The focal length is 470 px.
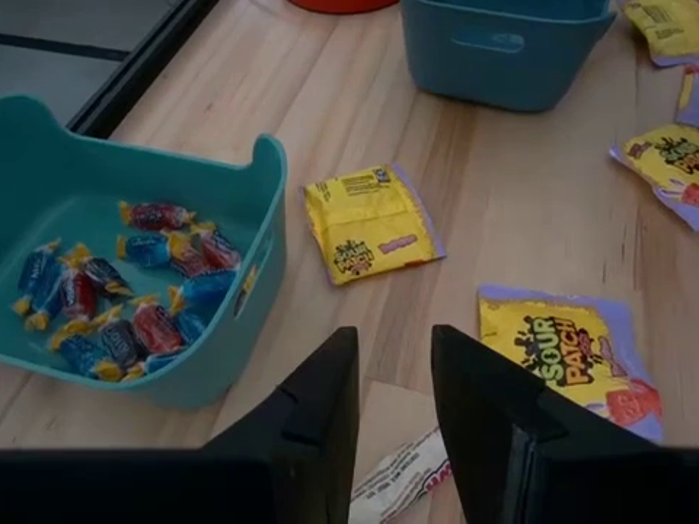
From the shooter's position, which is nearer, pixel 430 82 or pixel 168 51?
pixel 430 82

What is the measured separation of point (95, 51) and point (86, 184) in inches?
77.79

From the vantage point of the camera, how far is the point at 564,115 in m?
0.349

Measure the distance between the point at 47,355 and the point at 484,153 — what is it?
30.2 centimetres

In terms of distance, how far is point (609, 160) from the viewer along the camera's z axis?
1.057ft

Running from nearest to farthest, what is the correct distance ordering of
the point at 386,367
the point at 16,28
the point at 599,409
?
the point at 599,409 < the point at 386,367 < the point at 16,28

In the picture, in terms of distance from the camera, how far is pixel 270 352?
0.853 feet

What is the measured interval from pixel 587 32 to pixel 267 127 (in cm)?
22.5

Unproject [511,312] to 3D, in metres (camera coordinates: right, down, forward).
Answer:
(0.087, 0.027, 0.253)

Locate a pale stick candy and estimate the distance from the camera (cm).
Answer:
(396,478), 20.8 cm

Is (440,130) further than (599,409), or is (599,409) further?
(440,130)

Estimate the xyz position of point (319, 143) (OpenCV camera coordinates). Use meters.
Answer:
(-0.022, -0.088, 0.349)

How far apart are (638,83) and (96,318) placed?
416 mm

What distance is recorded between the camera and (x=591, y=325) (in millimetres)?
246

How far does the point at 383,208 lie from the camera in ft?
0.983

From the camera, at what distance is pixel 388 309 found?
0.271 m

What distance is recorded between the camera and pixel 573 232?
29.2cm

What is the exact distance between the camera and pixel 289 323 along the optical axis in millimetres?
269
